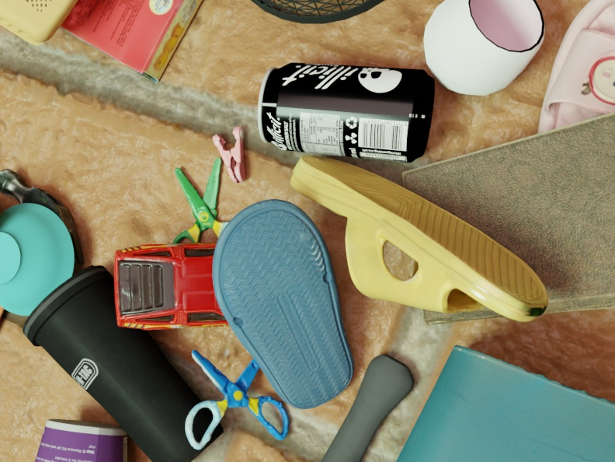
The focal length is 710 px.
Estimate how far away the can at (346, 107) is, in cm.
64.7
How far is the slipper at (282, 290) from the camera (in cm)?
63.8
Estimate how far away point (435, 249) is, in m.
0.555
